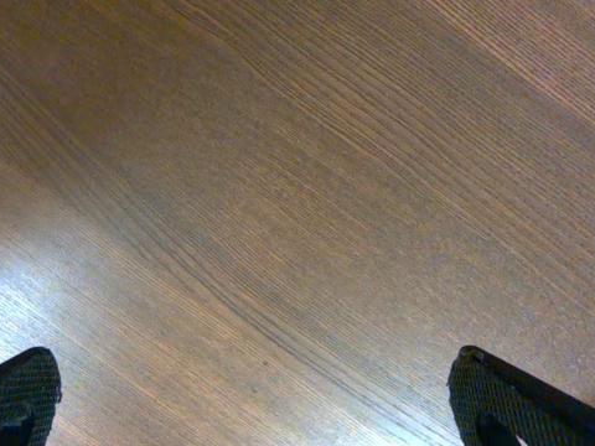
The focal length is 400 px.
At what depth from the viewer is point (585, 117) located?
0.977 feet

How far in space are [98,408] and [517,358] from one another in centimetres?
35.0

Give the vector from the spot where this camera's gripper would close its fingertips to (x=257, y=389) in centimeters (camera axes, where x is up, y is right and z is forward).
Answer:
(-10.5, -2.4, 23.7)

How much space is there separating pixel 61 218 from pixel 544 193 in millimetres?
372

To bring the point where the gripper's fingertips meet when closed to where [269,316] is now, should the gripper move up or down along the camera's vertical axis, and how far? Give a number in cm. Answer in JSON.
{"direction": "down", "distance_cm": 4.1}

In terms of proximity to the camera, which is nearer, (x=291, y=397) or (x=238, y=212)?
(x=238, y=212)

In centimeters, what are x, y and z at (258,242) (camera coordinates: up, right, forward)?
(-1.5, -3.1, 31.3)

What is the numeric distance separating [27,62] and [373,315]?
337mm

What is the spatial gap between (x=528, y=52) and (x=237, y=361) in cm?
31.4

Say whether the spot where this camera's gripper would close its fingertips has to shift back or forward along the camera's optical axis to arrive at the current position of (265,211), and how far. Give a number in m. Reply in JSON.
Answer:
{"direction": "forward", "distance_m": 0.215}

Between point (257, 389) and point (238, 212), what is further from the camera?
point (257, 389)

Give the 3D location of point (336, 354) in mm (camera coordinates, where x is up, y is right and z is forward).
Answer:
(-106, 30, 327)

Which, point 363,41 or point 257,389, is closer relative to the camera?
point 363,41

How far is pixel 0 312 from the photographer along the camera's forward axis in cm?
32.7

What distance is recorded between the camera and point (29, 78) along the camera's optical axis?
0.976 feet

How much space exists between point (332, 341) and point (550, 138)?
0.712 ft

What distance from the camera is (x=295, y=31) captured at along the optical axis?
29.1cm

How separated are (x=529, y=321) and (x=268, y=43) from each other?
286mm

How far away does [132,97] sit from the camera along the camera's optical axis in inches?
11.76

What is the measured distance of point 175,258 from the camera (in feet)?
1.04

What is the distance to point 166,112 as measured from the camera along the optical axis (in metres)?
0.30

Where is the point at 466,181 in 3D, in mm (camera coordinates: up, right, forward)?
(30, 122, 305)

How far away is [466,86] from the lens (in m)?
0.30

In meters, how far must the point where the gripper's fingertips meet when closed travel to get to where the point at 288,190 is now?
0.22

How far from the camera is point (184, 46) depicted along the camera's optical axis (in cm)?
29.3
